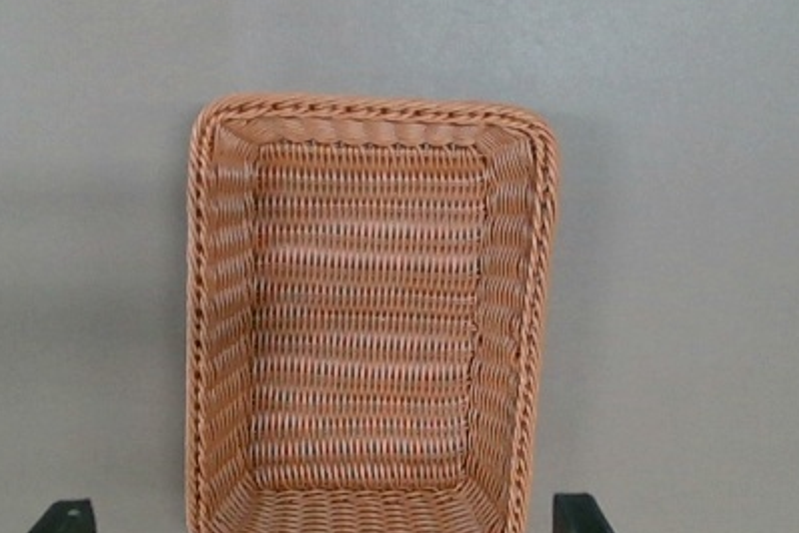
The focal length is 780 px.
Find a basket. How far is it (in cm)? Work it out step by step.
Position in the image: (369, 235)
Opposite edges: (190, 329), (540, 341)
Size in the image = √((540 − 190)² + (341 − 329)²) = 350 px
Actual size ≈ 24.3 cm
Distance from the camera = focal length × actual size / size in the image = 780 × 24.3 / 350 = 54.2 cm
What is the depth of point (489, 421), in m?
0.587
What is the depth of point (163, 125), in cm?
56.8
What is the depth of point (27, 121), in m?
0.568
